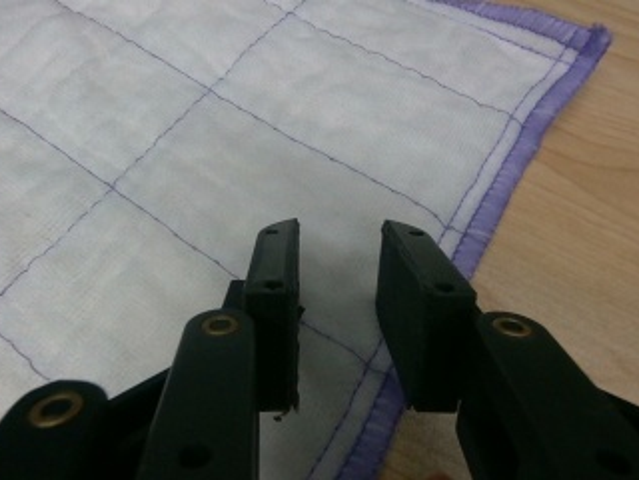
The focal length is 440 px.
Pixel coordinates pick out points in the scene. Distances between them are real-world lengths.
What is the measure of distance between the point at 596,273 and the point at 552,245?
0.043ft

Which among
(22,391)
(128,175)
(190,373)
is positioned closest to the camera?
(190,373)

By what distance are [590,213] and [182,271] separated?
118mm

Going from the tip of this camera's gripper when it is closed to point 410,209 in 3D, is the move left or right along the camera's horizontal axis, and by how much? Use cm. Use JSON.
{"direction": "right", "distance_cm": 2.3}

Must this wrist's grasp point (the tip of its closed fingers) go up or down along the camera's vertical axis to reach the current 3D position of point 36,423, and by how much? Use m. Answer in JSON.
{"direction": "down", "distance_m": 0.016}

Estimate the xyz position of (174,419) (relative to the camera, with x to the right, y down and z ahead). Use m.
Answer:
(-0.017, 0.021, 0.050)

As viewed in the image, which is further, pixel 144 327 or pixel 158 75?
pixel 158 75

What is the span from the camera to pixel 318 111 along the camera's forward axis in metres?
0.140

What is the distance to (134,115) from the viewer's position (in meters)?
0.135

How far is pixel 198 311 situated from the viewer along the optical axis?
0.109m

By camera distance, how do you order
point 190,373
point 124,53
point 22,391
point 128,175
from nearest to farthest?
1. point 190,373
2. point 22,391
3. point 128,175
4. point 124,53

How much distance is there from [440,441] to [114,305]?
0.280 ft

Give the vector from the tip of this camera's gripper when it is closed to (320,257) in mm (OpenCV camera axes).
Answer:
(-3, -2, -6)

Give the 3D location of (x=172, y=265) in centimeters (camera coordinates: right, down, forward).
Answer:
(-3.9, 0.7, 11.4)

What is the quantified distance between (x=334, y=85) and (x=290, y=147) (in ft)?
0.098

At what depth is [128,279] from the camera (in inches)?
4.37

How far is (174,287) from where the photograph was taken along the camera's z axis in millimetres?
111

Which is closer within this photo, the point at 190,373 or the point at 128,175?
the point at 190,373

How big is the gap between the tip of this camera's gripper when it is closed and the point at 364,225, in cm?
1.8

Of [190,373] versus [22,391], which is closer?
[190,373]

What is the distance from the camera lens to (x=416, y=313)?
2.97 inches

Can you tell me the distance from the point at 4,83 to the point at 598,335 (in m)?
0.192

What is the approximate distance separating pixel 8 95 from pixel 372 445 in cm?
15.1

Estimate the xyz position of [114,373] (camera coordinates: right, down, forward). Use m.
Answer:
(-0.049, 0.032, 0.101)

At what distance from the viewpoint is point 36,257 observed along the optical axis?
0.112 m

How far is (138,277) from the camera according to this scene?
0.366ft

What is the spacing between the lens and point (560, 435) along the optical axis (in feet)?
0.166
